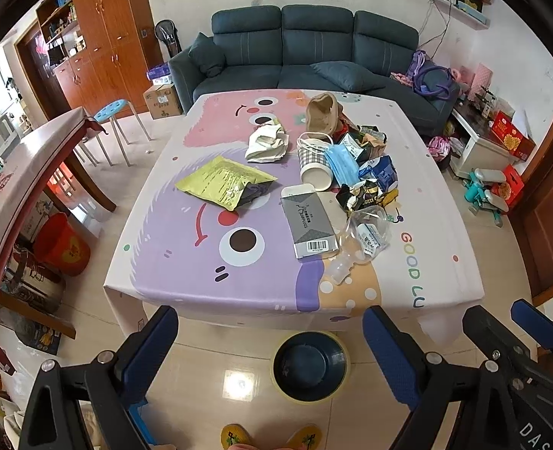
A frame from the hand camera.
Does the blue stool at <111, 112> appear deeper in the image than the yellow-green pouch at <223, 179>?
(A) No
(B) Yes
B
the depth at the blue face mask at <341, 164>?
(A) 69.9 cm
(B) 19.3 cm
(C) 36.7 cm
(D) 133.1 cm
C
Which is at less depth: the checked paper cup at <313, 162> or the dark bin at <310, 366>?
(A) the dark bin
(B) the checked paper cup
B
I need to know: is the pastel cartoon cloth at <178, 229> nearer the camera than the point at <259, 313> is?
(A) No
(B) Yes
A
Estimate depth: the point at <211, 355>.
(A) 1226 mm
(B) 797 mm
B
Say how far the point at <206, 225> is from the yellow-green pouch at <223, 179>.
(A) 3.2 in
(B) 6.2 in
A
